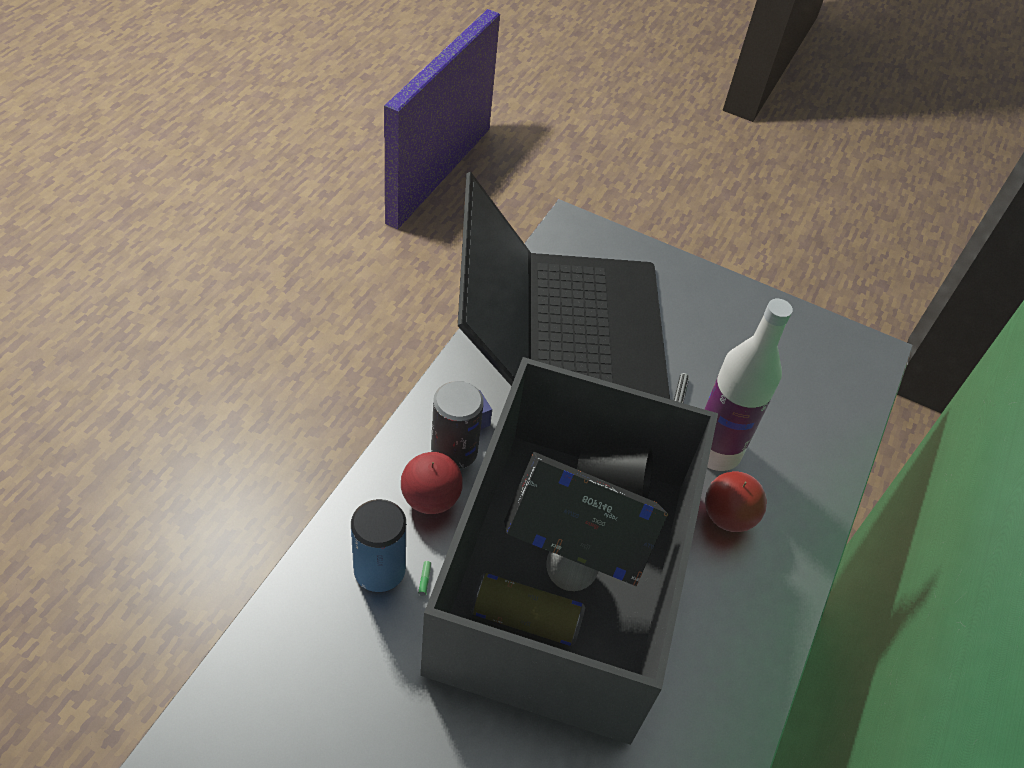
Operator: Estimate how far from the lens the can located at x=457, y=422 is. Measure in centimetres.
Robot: About 127 centimetres.
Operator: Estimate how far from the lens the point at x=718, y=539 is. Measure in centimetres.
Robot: About 133 centimetres.
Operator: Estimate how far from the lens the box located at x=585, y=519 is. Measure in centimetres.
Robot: About 115 centimetres.
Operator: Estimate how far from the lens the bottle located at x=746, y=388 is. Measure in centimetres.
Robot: About 126 centimetres.
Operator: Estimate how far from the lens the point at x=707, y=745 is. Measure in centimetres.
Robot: About 116 centimetres.
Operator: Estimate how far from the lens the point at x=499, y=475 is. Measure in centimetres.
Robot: About 134 centimetres.
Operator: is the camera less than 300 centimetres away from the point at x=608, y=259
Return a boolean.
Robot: True
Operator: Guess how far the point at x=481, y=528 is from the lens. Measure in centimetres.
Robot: About 131 centimetres.
